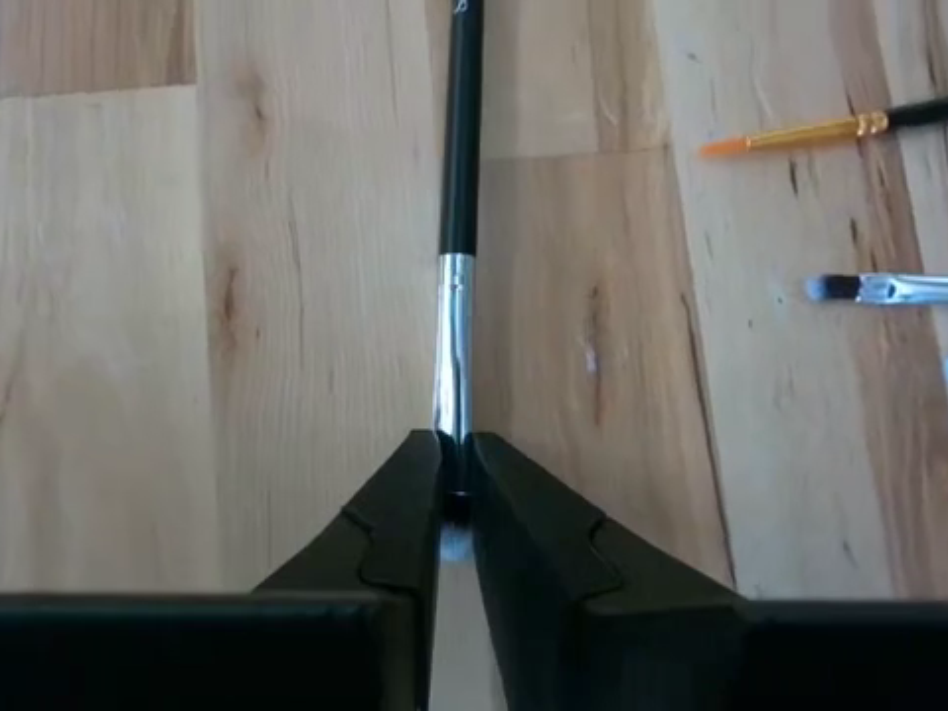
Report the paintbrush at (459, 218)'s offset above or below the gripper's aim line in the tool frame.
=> 1.6in up
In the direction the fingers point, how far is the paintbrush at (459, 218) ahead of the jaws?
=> approx. 0.4in
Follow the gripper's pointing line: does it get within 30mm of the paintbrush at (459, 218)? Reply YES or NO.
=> NO
